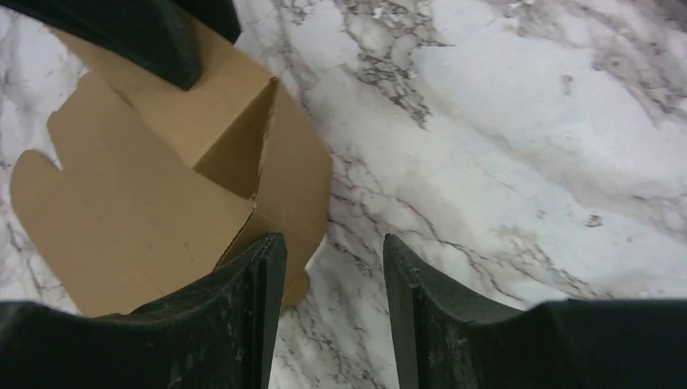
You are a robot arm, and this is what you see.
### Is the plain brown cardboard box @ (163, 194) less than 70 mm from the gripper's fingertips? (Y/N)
N.

